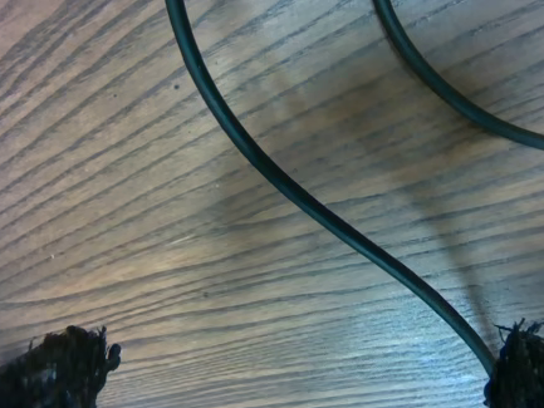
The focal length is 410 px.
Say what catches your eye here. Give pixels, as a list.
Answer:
- black lead (282, 183)

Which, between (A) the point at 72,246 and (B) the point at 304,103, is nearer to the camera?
(B) the point at 304,103

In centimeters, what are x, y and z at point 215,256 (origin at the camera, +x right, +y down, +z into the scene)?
(-2.3, 2.2, 17.2)

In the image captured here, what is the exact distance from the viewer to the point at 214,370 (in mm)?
195

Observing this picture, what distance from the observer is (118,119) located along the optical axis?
162mm

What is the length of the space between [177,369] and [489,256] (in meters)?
0.150

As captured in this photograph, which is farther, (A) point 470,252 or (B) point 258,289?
(B) point 258,289

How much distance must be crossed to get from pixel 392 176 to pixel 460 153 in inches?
0.93

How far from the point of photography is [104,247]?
0.610 ft

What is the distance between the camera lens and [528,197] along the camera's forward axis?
13.0cm

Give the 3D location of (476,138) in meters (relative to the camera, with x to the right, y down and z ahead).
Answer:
(0.067, -0.021, 0.128)

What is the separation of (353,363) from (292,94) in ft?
0.374

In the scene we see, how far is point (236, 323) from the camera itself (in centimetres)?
18.1

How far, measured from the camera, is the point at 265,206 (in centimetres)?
15.8

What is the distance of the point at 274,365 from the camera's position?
0.184 metres

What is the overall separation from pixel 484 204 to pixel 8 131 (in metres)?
0.190

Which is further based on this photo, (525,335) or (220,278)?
(220,278)

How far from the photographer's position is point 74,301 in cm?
20.3
